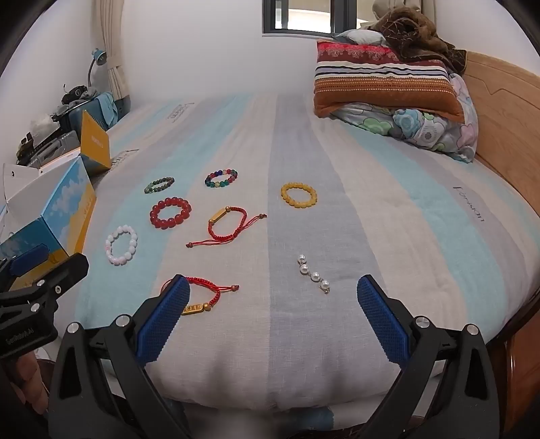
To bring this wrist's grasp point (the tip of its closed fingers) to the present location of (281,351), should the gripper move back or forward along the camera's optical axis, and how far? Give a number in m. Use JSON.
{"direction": "forward", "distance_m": 0.048}

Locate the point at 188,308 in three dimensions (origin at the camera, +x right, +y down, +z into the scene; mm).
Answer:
(-96, 98, 202)

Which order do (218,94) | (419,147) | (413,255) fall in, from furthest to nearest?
(218,94), (419,147), (413,255)

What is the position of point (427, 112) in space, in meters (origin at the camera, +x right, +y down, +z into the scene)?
(0.579, -0.410, 0.554)

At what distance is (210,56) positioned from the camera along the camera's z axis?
92.3 centimetres

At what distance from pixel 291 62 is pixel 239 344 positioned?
1.329 m

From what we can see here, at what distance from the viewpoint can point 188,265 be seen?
0.816 ft

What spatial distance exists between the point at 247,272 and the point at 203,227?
105 millimetres

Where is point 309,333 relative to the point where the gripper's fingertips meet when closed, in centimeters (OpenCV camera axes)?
(3.4, 8.1, 6.2)

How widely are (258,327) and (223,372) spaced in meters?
0.061

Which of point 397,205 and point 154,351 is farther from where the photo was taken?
point 397,205

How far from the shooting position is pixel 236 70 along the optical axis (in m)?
0.998

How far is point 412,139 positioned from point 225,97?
3.327 feet

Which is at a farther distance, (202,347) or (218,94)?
(218,94)

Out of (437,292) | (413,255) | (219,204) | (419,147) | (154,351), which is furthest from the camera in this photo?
(419,147)

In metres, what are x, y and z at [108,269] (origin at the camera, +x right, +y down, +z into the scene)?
(-0.251, 0.074, 0.231)

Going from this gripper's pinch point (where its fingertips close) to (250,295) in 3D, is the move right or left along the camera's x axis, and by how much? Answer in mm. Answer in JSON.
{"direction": "left", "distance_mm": 29}

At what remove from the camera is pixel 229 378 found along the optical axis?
0.154 m

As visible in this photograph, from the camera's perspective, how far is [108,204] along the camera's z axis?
342 mm

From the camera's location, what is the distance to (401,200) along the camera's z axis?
361mm

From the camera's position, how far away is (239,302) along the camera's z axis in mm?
217

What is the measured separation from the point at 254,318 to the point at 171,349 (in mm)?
100

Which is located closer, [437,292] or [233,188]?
[437,292]

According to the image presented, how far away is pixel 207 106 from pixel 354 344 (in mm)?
1153

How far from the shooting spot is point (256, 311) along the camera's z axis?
0.686 ft

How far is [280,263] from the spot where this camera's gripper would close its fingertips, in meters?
0.129

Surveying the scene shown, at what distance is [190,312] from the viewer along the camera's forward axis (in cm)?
19.9
